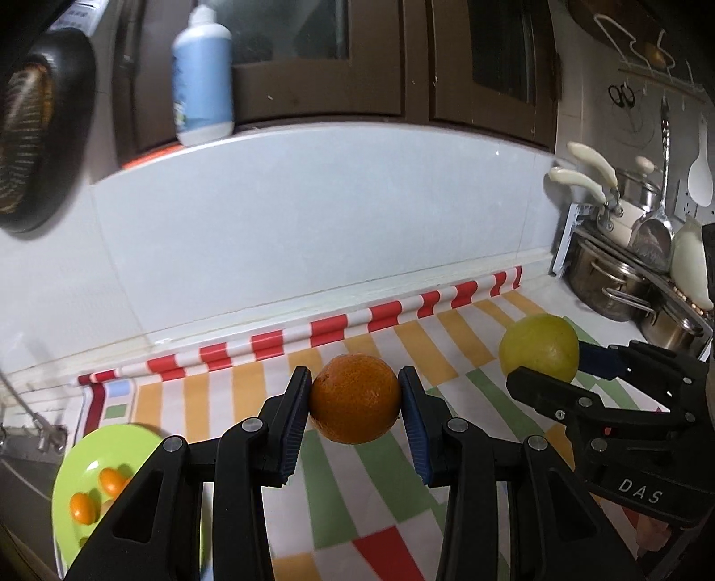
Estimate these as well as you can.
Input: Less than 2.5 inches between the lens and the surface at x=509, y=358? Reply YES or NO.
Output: NO
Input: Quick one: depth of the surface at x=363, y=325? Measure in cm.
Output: The depth is 34.7 centimeters.
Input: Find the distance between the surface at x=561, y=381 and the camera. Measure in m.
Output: It's 0.099 meters away.
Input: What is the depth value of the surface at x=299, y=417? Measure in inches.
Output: Depth: 3.6 inches.
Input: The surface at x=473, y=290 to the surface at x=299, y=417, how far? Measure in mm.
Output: My estimate is 358 millimeters.
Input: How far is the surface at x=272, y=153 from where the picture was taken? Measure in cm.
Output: I'd say 22.0 centimeters.
